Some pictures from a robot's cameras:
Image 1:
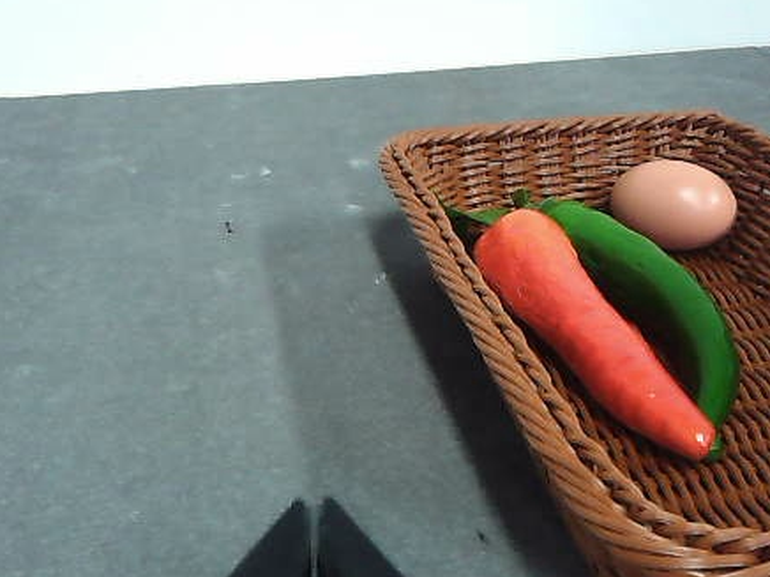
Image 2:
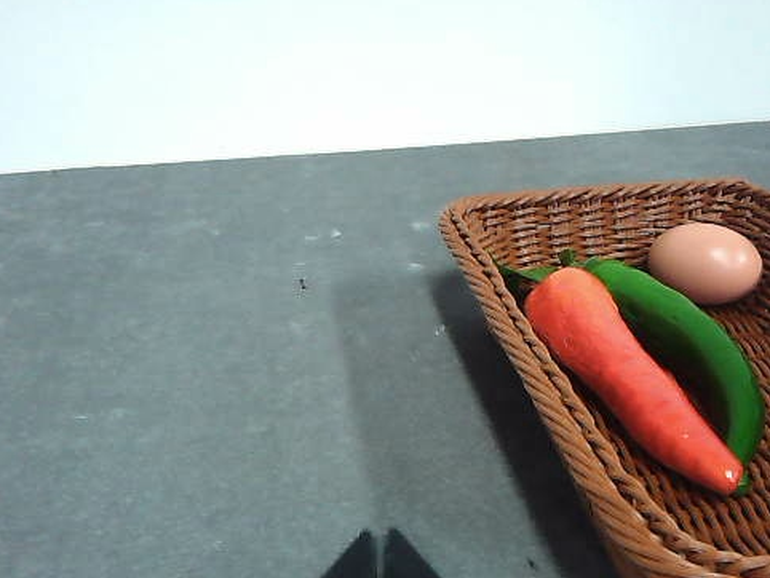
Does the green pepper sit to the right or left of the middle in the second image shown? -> Right.
